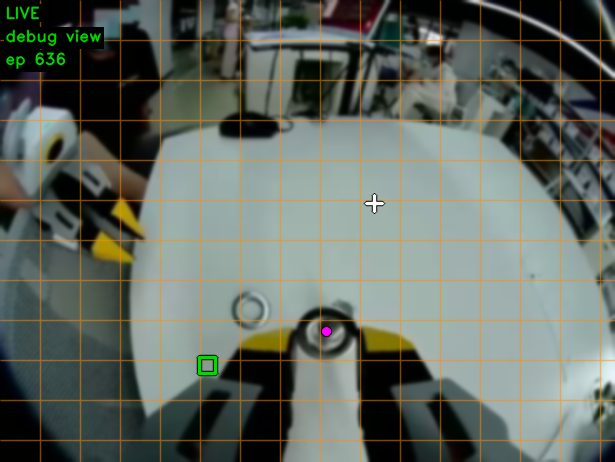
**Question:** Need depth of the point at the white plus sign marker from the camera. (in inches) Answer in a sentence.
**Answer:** The point at the white plus sign marker sits about 11.8 inches away.

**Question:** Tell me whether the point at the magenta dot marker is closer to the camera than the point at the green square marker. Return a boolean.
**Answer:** True

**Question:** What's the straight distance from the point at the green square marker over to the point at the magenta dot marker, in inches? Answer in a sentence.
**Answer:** They're about 4.9 inches apart.

